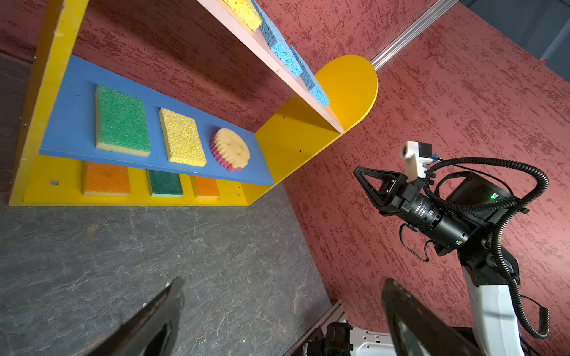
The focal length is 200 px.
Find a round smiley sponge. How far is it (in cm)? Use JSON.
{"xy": [228, 147], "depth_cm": 49.0}
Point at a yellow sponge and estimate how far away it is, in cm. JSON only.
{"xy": [185, 151], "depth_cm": 40.8}
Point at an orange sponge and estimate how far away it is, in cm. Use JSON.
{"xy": [105, 178], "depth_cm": 39.1}
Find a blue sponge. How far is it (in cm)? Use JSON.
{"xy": [311, 83], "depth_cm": 38.6}
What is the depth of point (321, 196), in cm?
94.5
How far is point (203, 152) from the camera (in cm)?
44.6
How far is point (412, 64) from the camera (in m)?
0.79
